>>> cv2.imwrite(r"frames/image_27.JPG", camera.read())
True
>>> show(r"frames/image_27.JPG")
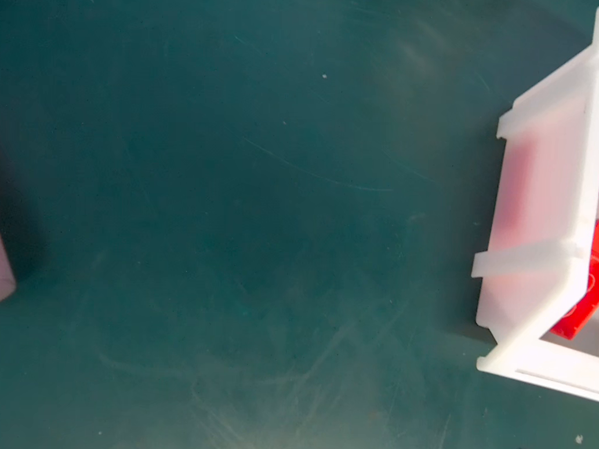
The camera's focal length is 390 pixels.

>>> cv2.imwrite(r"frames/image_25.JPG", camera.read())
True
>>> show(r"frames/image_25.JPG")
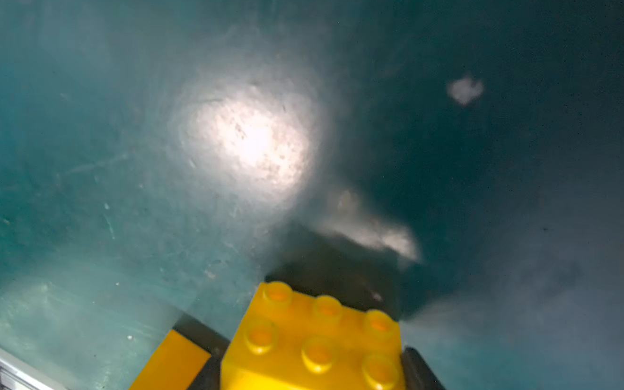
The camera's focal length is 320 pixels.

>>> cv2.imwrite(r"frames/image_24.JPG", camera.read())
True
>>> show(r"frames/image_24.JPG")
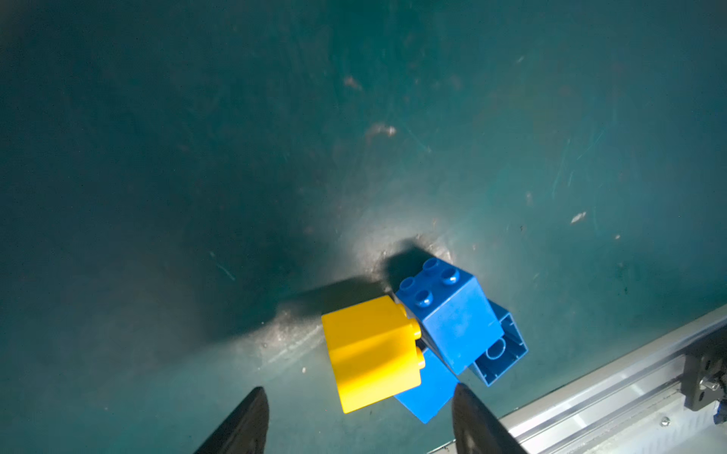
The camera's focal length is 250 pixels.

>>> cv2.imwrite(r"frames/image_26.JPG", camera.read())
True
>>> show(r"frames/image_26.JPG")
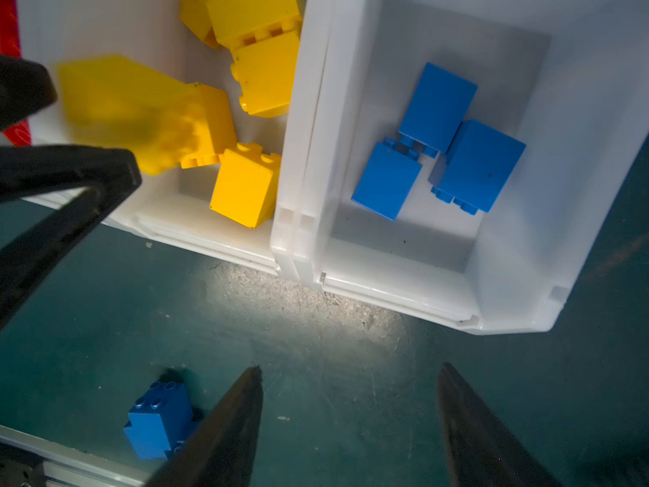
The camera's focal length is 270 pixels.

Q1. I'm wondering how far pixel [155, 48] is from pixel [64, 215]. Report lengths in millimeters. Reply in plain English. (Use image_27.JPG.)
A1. The real-world distance between pixel [64, 215] and pixel [155, 48] is approximately 87 mm.

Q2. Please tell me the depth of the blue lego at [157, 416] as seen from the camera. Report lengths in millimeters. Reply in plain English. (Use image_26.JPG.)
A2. Seen from the camera, the blue lego at [157, 416] lies at a depth of 252 mm.

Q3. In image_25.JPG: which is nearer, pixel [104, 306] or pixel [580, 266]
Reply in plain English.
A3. Out of pixel [104, 306] and pixel [580, 266], closest to the camera is pixel [580, 266].

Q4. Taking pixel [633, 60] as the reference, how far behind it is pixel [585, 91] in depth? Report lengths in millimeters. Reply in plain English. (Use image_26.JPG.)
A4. Compared with pixel [633, 60], pixel [585, 91] is farther from the lens by 21 mm.

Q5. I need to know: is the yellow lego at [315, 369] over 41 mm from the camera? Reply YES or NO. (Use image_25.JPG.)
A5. YES

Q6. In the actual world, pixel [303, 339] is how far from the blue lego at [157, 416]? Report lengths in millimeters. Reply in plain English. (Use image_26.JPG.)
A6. In the real scene, pixel [303, 339] and the blue lego at [157, 416] are separated by 139 mm, point to point.

